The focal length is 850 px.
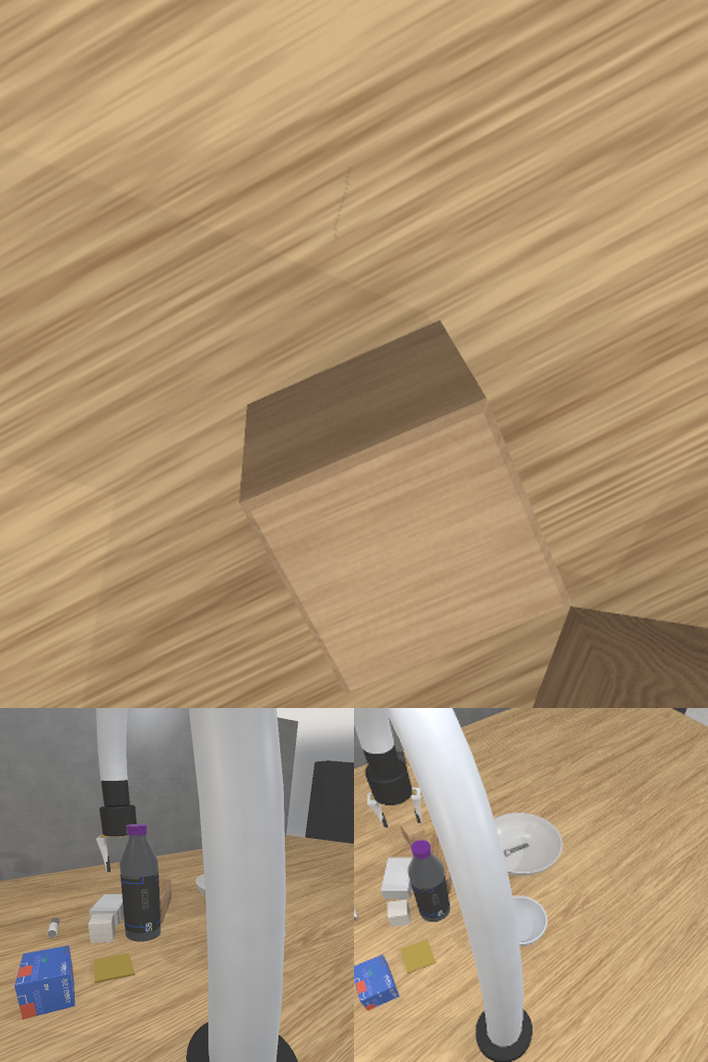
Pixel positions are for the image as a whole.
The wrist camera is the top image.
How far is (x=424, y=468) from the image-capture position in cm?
11.8

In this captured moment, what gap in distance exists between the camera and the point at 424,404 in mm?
122

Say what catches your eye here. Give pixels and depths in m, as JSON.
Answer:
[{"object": "block", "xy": [395, 510], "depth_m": 0.119}]

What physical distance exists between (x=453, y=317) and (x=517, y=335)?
0.040ft

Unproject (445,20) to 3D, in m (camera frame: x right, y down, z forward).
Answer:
(0.014, -0.052, 0.133)

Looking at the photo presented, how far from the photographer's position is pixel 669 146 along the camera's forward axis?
14.3 cm

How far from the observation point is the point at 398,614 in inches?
4.94

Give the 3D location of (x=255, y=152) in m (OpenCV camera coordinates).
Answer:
(-0.016, -0.033, 0.138)

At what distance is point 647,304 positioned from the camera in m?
0.15

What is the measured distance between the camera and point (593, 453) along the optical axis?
0.16 metres

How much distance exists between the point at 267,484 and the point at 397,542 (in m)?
0.02

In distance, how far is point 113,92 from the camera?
0.434 ft

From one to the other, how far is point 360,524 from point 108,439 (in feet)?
0.19

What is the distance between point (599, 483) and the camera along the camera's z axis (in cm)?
16.4

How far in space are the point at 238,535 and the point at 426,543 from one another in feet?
0.17
